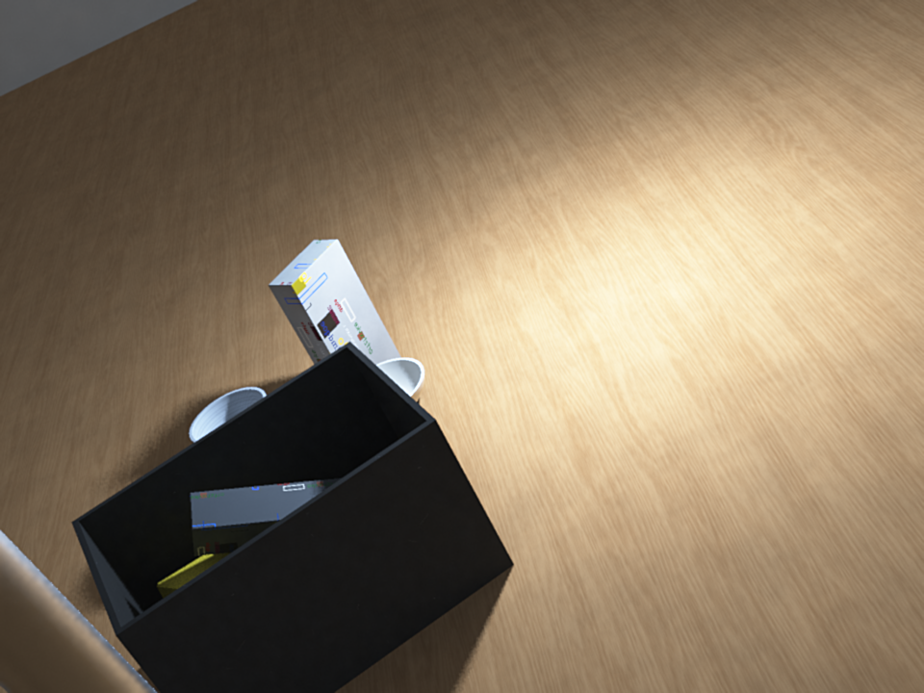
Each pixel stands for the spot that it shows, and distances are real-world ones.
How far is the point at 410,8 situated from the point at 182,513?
1.676m

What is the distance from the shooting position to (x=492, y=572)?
44.85 inches

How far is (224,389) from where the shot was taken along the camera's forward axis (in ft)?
5.376

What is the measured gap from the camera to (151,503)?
1.193 meters

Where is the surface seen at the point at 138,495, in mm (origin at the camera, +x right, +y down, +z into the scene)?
(-294, 135, 1185)

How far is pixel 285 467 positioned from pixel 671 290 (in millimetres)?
459

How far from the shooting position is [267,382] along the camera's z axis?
160.7 centimetres

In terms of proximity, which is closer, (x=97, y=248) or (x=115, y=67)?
(x=97, y=248)

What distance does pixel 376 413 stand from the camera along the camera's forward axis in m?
1.264

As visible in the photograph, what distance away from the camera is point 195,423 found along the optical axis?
1370 millimetres

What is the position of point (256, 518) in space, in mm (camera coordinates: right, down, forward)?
(-179, 150, 1139)

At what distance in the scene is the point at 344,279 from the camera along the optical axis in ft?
4.751

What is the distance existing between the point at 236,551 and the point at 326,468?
0.791 ft

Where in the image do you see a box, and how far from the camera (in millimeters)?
(330, 304), 1434 millimeters

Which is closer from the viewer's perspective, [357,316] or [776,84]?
[357,316]

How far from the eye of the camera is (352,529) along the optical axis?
1.063 meters

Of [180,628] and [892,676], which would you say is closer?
[892,676]

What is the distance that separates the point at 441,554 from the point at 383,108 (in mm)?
1273
